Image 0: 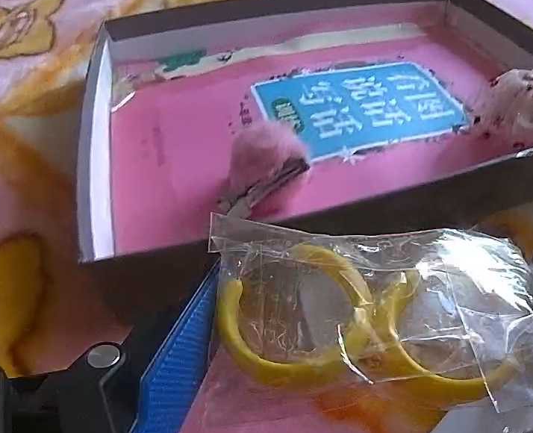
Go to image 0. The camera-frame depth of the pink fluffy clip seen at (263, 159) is 19.8 centimeters.
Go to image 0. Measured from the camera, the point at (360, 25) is 35.2 centimeters away.
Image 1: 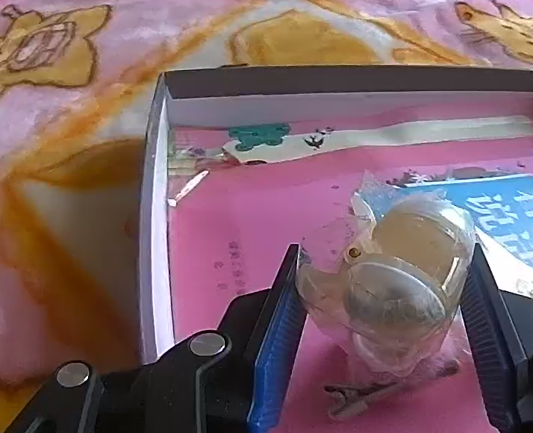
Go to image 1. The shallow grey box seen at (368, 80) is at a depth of 27.3 centimeters.
